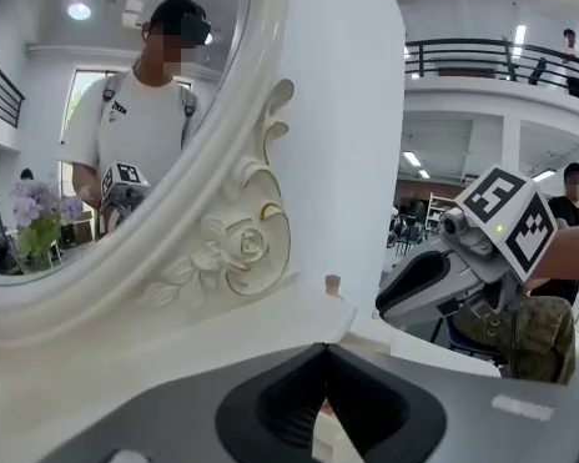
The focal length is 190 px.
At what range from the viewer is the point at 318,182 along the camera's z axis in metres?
0.385

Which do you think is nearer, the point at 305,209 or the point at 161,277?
the point at 161,277

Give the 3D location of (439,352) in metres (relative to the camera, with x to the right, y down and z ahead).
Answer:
(0.286, 0.233, 0.247)

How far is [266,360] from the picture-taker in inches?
3.15

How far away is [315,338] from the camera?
0.673 feet

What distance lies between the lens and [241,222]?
23.3 centimetres

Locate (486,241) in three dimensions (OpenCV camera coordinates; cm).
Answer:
(17.3, 0.3, 11.4)

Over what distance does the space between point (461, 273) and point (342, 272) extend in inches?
16.71

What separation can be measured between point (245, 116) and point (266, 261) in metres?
0.193

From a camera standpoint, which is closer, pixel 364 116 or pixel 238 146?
pixel 238 146

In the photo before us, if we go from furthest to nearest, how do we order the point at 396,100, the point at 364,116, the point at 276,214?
the point at 396,100
the point at 364,116
the point at 276,214

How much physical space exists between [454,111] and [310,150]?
2.830 metres

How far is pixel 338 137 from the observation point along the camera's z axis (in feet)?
1.330

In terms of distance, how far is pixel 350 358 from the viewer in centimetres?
7.8

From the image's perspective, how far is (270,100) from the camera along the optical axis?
0.745 ft

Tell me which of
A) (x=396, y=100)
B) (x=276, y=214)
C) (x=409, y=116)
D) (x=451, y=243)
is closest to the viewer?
(x=451, y=243)

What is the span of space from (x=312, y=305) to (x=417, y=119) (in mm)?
3287

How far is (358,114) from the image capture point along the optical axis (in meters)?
0.449

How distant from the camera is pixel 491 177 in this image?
0.122 meters

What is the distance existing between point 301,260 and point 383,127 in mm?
584

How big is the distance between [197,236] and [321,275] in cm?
32.2

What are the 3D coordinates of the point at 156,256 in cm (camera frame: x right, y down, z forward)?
(-13.2, 2.1, 17.2)

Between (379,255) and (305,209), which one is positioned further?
(379,255)
